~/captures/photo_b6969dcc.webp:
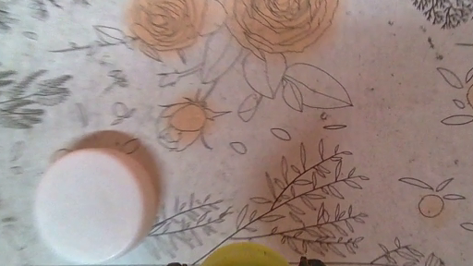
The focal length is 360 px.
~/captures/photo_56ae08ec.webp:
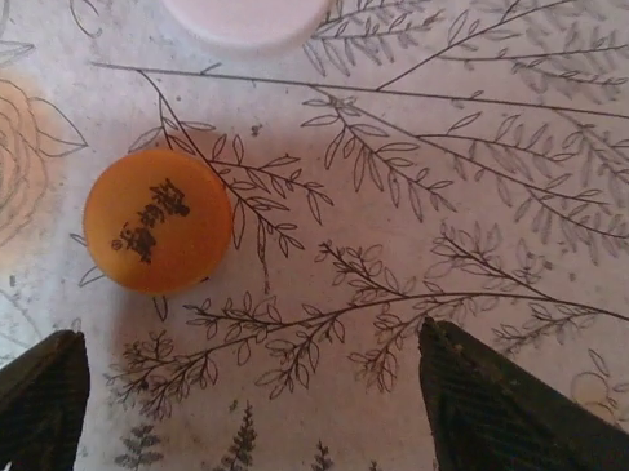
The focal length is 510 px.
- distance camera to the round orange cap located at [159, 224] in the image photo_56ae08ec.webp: 0.10 metres
